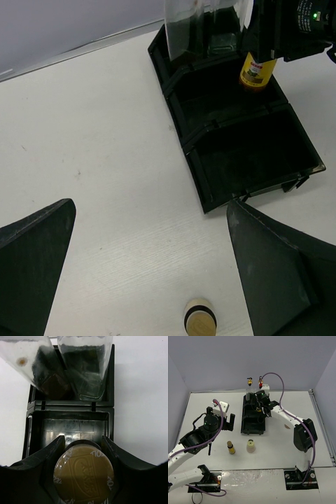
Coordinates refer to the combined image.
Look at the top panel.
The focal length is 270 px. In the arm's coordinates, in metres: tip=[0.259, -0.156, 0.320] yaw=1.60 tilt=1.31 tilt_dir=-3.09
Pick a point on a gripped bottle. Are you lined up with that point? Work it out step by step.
Gripped bottle: at (257, 72)
Going straight down, the gripper lands at: (173, 264)
Gap right in the picture ≈ 0.130 m
Gap up in the picture ≈ 0.247 m
Picture right, in the arm's axes = (cos(yaw), sin(yaw)) = (cos(1.60), sin(1.60)) = (-0.029, 1.000)
Picture up, in the arm's axes = (-sin(yaw), cos(yaw)) = (-1.000, -0.029)
Move = gap right * picture right + gap up * picture up = 0.130 * (-0.029, 1.000) + 0.247 * (-1.000, -0.029) = (-0.251, 0.123) m
Goal = tip + move = (0.259, -0.156) + (-0.251, 0.123) = (0.008, -0.033) m
Length of the move = sqrt((-0.251)^2 + 0.123^2) = 0.280 m
Lined up (within 0.02 m)? 0.280 >= 0.02, so no
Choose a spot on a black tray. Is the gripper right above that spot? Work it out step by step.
Black tray: at (247, 157)
Going straight down, the gripper lands at: (173, 264)
Gap right in the picture ≈ 0.132 m
Gap up in the picture ≈ 0.175 m
Picture right, in the arm's axes = (cos(yaw), sin(yaw)) = (cos(1.60), sin(1.60)) = (-0.029, 1.000)
Picture up, in the arm's axes = (-sin(yaw), cos(yaw)) = (-1.000, -0.029)
Move = gap right * picture right + gap up * picture up = 0.132 * (-0.029, 1.000) + 0.175 * (-1.000, -0.029) = (-0.179, 0.127) m
Goal = tip + move = (0.259, -0.156) + (-0.179, 0.127) = (0.080, -0.029) m
Length of the move = sqrt((-0.179)^2 + 0.127^2) = 0.219 m
Lined up (within 0.02 m)? 0.219 >= 0.02, so no
